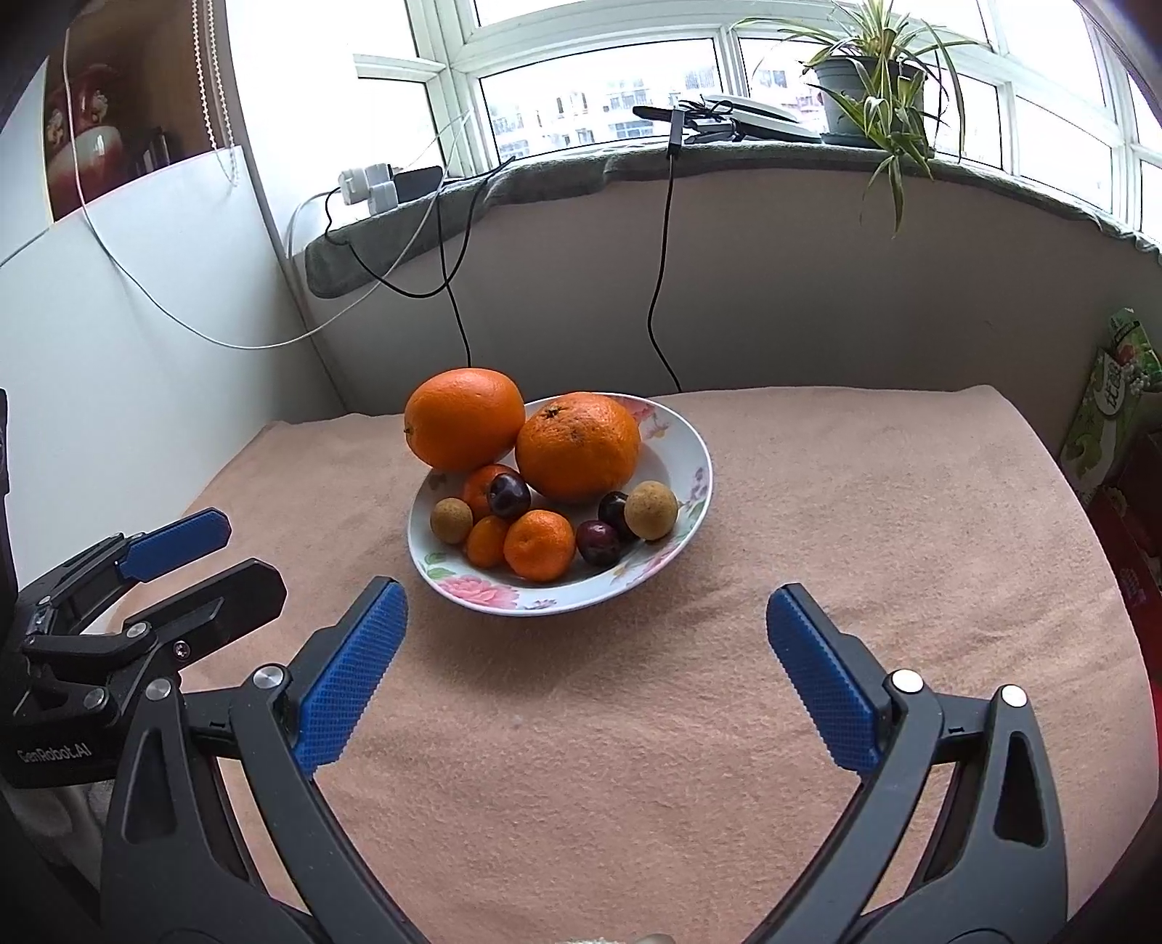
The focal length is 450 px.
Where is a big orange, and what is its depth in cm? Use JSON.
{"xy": [462, 417], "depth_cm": 24.5}
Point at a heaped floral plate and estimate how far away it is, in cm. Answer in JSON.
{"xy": [675, 457], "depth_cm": 26.2}
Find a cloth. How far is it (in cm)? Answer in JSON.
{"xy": [623, 768], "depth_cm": 15.0}
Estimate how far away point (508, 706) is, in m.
0.182
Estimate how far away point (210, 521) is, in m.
0.143
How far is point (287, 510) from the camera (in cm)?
33.7
